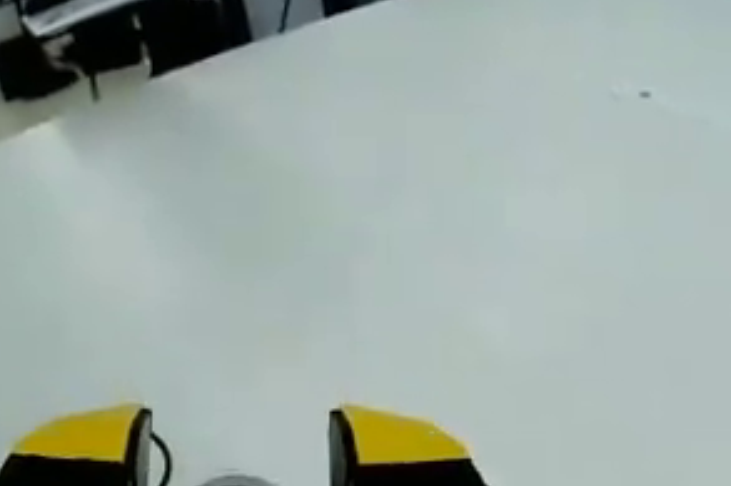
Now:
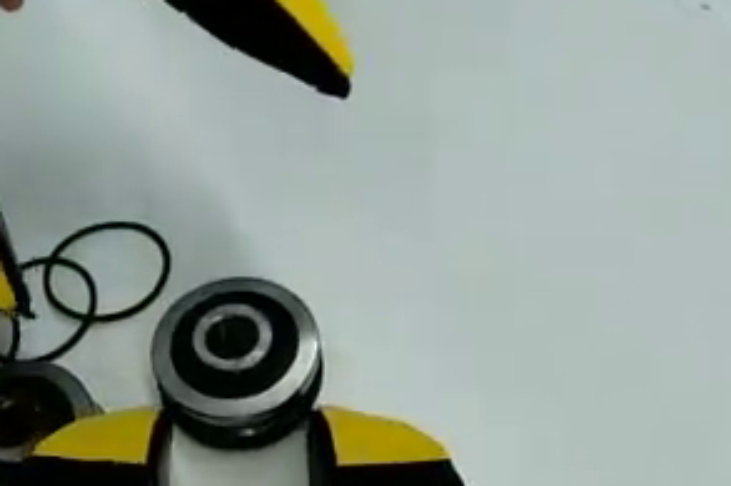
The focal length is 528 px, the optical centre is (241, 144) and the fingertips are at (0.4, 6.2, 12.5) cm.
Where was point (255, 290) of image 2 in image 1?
out of view
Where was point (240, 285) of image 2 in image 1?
[233, 482]
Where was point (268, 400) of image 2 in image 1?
out of view
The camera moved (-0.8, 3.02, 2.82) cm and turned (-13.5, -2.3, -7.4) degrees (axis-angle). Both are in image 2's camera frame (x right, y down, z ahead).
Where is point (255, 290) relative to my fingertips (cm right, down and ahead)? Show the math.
Same point in image 1: out of view, so can't triangulate
Estimated depth ≈ 13.2 cm
Right of the camera = (x - centre x) · depth / focal length = (255 - 241) · 13.2 / 528 = 0.3 cm
Down from the camera = (y - centre y) · depth / focal length = (290 - 144) · 13.2 / 528 = 3.6 cm
From the fingertips = (right, down, depth) - fingertips = (0.3, 3.6, 13.2) - (0.4, 6.2, 12.5) = (-0.1, -2.6, 0.7) cm
Between the fingers? no
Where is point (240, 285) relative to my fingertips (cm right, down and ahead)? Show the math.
Same point in image 1: (233, 482)
Lens distortion: too large to triangulate
Estimated depth ≈ 13.3 cm
Right of the camera = (x - centre x) · depth / focal length = (240 - 241) · 13.3 / 528 = 0.0 cm
Down from the camera = (y - centre y) · depth / focal length = (285 - 144) · 13.3 / 528 = 3.6 cm
From the fingertips = (right, down, depth) - fingertips = (0.0, 3.6, 13.3) - (0.4, 6.2, 12.5) = (-0.4, -2.6, 0.8) cm
Between the fingers? no
